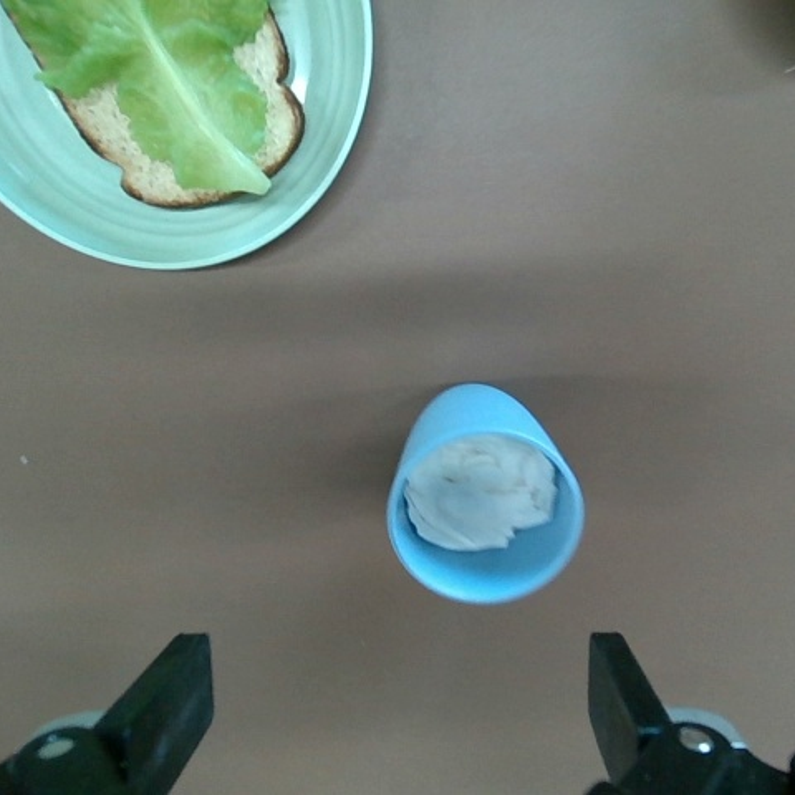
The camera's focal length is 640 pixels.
From the camera's perspective on the wrist, up or down to point at the sky-blue cup located at (467, 409)? Use a full sentence. Answer: In the camera picture, the vertical way to aim at the sky-blue cup located at (467, 409) is up.
How far left or right of the fingertips is the sky-blue cup located at (467, 409)? Answer in cm. Round it. Use a full sentence. Answer: The left-right offset of the sky-blue cup located at (467, 409) with respect to the end effector is 2cm right.
How much more forward travel do the fingers need to be level with the sky-blue cup located at (467, 409)? Answer in cm. Round it. Use a full sentence. Answer: The remaining forward travel before the fingers are even with the sky-blue cup located at (467, 409) is 13cm.
